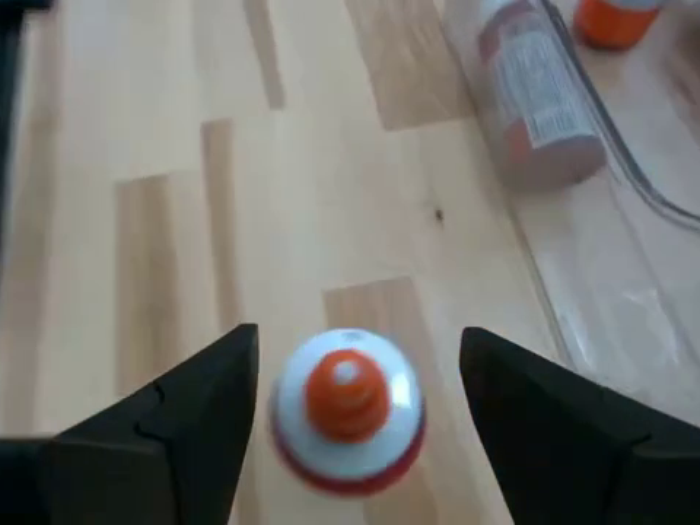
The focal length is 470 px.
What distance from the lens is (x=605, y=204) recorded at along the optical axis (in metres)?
0.209

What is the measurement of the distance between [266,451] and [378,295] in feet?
0.241

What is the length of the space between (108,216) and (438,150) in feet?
0.511

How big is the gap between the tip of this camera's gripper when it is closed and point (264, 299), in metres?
0.093

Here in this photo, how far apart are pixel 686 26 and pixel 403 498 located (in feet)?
0.867

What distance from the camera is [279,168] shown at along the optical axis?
0.220m

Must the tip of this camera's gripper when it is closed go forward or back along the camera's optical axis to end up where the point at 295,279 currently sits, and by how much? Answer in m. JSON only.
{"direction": "forward", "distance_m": 0.088}

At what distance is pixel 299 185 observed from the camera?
0.709ft

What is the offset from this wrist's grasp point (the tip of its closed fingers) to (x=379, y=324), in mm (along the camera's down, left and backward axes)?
(6, -9, -80)

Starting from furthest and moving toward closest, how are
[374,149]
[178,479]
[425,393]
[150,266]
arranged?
[374,149], [150,266], [425,393], [178,479]

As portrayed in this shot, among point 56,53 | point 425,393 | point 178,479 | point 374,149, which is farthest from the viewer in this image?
point 56,53

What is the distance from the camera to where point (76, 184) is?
0.718 feet

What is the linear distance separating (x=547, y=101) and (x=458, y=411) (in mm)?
123

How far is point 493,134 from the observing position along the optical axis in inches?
8.84

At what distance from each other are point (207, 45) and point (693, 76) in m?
0.244

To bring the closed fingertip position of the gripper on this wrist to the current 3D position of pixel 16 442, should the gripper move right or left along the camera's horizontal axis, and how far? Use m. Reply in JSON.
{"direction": "left", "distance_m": 0.028}

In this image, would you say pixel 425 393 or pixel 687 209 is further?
pixel 687 209

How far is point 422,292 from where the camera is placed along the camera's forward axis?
0.195 meters

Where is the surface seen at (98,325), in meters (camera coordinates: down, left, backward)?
(0.026, 0.105, -0.190)

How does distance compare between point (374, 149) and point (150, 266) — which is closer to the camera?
point (150, 266)

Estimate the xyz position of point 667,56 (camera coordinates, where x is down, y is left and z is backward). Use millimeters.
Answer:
(-101, -155, -242)

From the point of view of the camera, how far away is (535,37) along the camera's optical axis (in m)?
0.200

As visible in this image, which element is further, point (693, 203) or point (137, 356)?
point (693, 203)

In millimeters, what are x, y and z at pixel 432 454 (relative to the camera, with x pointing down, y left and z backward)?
(68, -29, -169)

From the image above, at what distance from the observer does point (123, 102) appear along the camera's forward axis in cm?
23.9

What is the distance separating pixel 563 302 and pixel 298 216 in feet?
0.375

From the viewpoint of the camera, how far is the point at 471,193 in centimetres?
21.3
